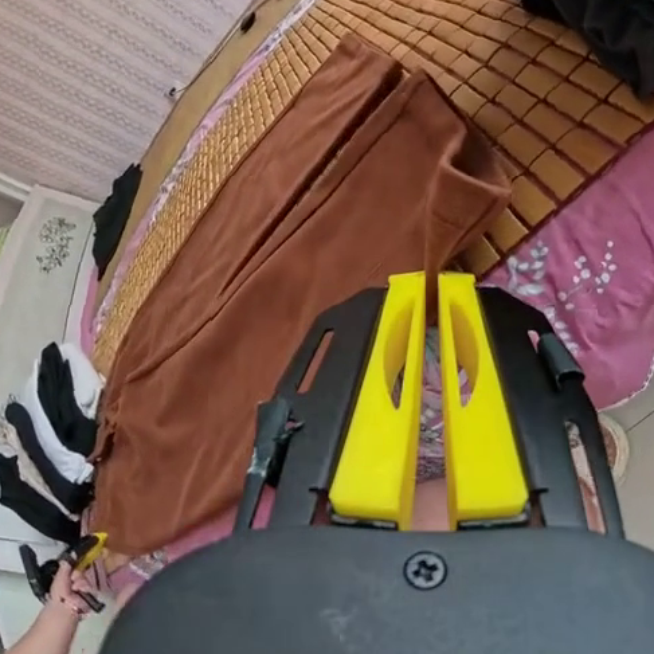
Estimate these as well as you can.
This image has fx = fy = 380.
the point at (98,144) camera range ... 1.915 metres.
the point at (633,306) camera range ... 0.197 metres.
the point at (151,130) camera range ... 1.941 metres.
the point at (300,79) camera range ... 0.579 metres.
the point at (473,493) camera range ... 0.060 metres.
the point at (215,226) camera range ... 0.642 metres.
